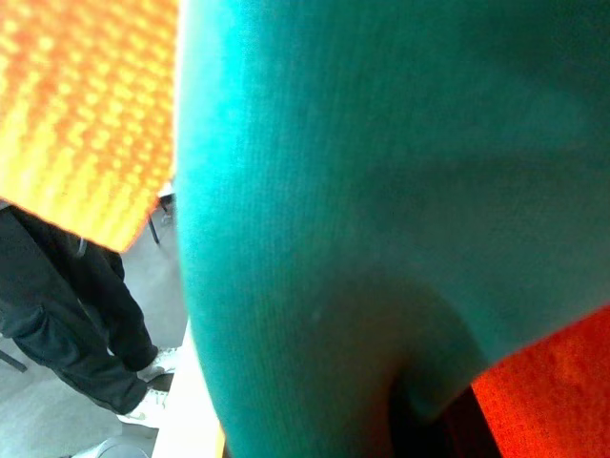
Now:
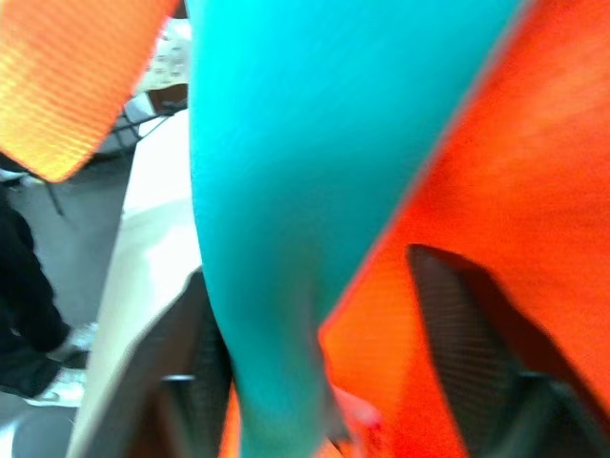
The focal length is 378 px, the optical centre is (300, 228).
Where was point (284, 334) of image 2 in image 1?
out of view
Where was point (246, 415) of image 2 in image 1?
out of view
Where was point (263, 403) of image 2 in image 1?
out of view
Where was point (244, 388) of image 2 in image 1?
out of view
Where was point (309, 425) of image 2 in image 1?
out of view
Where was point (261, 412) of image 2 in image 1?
out of view
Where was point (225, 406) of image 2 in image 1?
on the gripper
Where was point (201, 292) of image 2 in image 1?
on the gripper
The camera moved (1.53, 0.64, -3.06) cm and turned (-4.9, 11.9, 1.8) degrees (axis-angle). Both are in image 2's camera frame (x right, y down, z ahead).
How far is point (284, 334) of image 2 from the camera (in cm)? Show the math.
Match in image 1: out of view, so can't triangulate
Estimated depth ≈ 7.0 cm
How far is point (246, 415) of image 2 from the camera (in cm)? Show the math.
Match in image 1: out of view, so can't triangulate
Estimated depth ≈ 7.7 cm
